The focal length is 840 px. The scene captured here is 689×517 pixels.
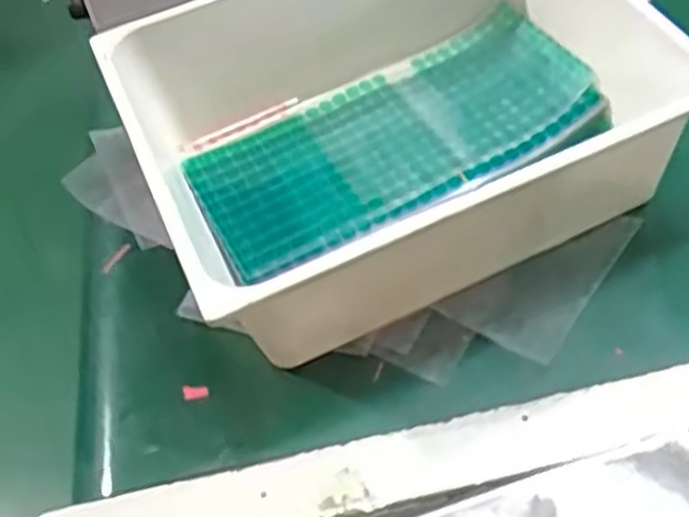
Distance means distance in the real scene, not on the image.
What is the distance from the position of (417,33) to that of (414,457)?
396 mm

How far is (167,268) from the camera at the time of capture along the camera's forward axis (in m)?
0.640

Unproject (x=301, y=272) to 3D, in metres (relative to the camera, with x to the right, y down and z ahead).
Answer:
(-0.024, 0.008, 0.467)

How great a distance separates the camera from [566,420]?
51.0cm

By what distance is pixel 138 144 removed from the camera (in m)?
0.607

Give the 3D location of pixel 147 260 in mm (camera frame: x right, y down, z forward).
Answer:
(-148, 1, 647)

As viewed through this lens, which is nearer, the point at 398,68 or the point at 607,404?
the point at 607,404

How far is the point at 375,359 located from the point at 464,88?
0.251 metres

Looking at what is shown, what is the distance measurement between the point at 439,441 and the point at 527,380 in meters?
0.069

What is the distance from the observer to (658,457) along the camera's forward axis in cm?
35.9

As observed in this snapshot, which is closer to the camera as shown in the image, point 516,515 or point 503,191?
point 516,515

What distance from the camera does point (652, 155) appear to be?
54.0 centimetres

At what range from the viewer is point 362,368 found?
22.01 inches

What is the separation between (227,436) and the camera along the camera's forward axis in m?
0.539

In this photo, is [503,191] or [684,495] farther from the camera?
[503,191]

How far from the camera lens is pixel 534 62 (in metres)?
0.675

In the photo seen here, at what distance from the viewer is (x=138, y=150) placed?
605mm

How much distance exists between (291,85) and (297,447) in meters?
0.348

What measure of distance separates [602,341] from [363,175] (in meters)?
0.220

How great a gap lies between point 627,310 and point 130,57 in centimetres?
44.1

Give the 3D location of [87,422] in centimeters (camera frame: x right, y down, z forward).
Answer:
(-17.2, 10.9, 57.9)

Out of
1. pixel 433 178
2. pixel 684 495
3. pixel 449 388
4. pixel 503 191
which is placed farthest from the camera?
pixel 433 178

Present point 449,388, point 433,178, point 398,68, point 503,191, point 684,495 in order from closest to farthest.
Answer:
1. point 684,495
2. point 503,191
3. point 449,388
4. point 433,178
5. point 398,68
